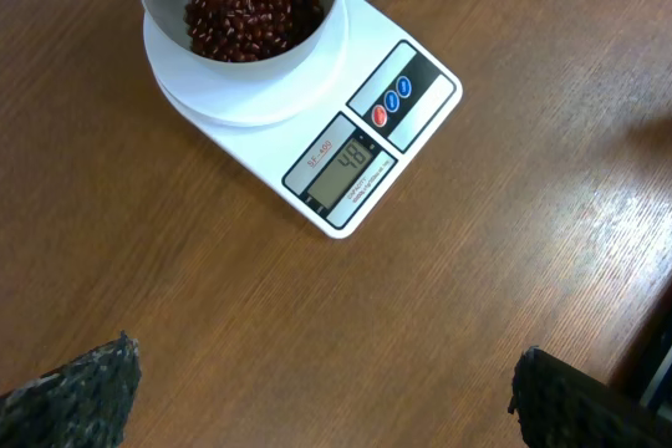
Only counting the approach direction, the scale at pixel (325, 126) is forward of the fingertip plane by 9 inches.
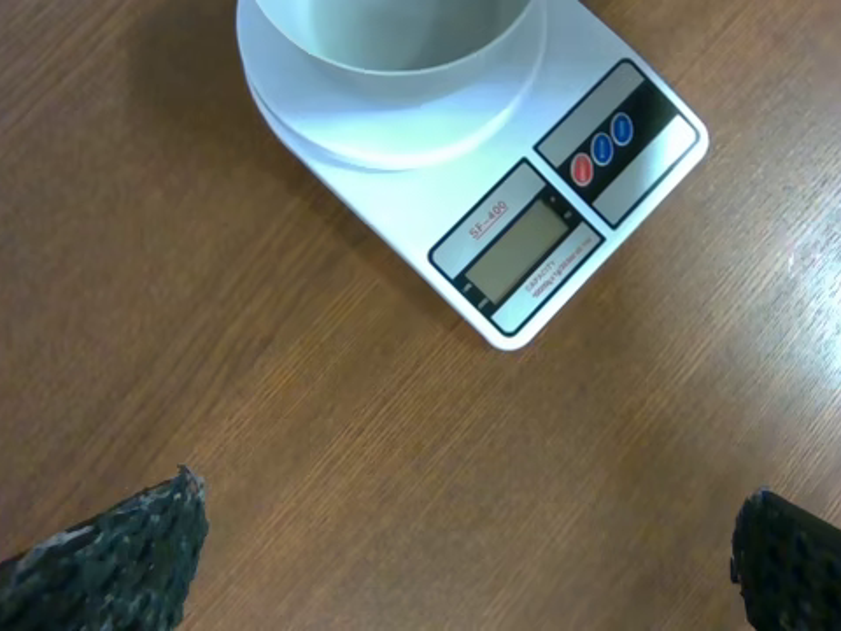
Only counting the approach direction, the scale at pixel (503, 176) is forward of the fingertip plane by 8 inches.
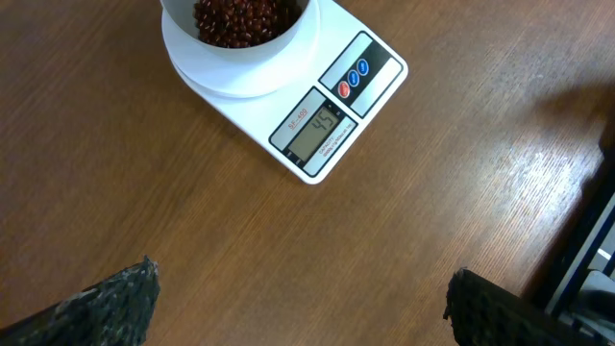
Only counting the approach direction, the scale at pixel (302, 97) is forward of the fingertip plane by 9 inches.
